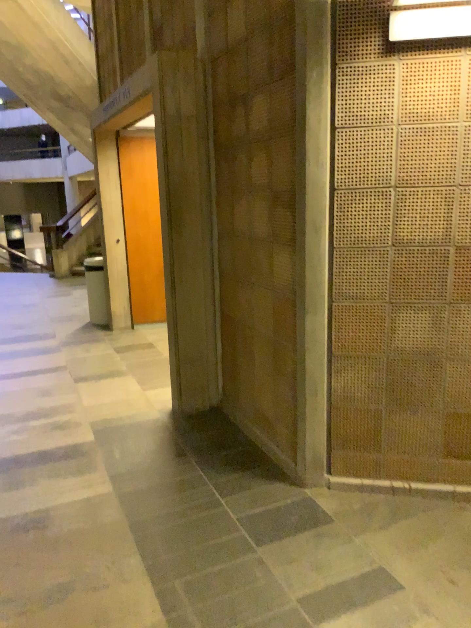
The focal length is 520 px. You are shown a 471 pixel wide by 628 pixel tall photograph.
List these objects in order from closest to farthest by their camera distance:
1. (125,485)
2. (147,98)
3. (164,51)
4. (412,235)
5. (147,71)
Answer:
(412,235) → (125,485) → (164,51) → (147,71) → (147,98)

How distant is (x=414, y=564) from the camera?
6.82ft

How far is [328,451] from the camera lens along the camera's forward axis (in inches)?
100

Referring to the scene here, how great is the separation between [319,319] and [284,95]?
3.37 ft

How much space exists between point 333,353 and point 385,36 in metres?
1.34

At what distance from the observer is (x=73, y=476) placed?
9.28 feet

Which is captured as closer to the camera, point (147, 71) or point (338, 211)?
point (338, 211)

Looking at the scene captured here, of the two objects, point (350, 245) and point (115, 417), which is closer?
point (350, 245)

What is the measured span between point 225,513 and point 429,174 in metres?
1.77

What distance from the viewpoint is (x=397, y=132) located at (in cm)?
217

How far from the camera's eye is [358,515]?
2.40 meters

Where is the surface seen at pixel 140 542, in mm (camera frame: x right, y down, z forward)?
(-411, 1020, 2271)

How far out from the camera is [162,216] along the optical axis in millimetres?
3240

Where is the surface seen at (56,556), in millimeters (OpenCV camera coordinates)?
(-744, 1044, 2188)

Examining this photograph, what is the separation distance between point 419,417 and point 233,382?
1.28 meters

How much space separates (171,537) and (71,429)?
1368 mm

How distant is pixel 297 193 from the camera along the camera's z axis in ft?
7.76

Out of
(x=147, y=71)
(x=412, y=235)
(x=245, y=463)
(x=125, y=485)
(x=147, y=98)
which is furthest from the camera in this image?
(x=147, y=98)

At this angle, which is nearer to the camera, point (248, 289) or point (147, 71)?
point (248, 289)

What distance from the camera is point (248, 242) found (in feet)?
9.72

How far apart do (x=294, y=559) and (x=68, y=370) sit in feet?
9.70

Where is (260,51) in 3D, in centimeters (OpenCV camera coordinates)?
(13, -125, 256)

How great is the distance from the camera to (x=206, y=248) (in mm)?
3434
